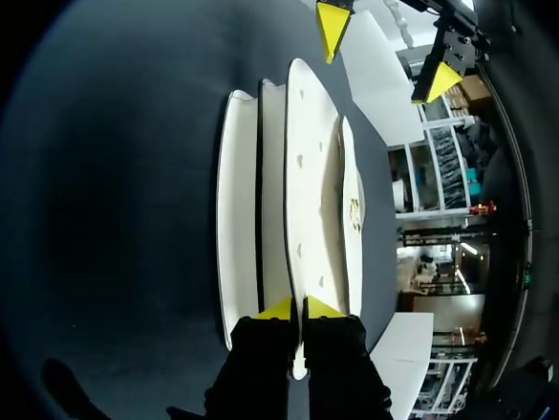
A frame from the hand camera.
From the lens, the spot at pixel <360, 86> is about 37.3 centimeters away.
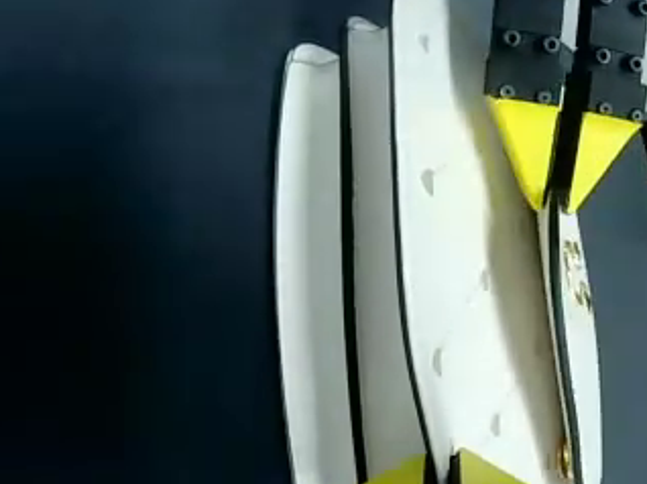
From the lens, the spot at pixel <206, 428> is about 11.9 centimeters away.
